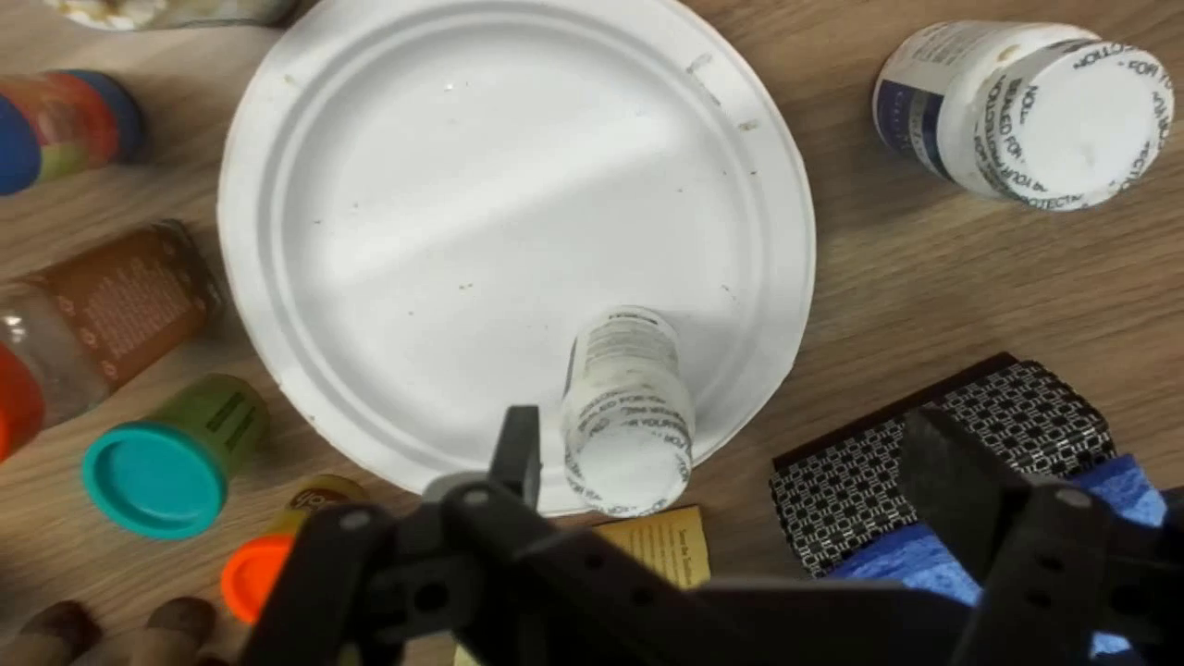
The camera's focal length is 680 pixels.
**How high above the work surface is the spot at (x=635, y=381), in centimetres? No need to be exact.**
7

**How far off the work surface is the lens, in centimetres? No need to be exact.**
26

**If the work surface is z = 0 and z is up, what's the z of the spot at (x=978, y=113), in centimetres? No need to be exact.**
7

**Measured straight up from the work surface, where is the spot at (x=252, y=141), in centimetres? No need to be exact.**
2

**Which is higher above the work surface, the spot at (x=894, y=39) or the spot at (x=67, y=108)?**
spot at (x=67, y=108)

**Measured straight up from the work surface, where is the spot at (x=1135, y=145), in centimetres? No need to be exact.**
8

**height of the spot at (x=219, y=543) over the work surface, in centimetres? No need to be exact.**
0

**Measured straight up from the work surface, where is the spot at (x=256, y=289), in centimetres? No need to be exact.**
2

